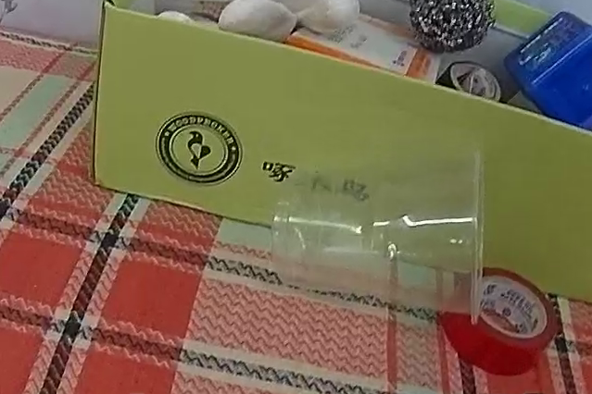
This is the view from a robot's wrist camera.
[request] Would the centre of the photo get closer to the tape roll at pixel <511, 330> if the tape roll were nudged slightly rightward?
[reply] no
[request] Measuring how far the tape roll is from the plastic cup, with the tape's end hooked on the tape roll, which way does the tape run across the photo: right or left?
[reply] left
[request] If a crop mistakenly cut the part of the green box at pixel <584, 214> out of the photo, which half was removed, right or left?
[reply] right
[request] Which side border of the image, right or left, has less space between it and the plastic cup?
[reply] right
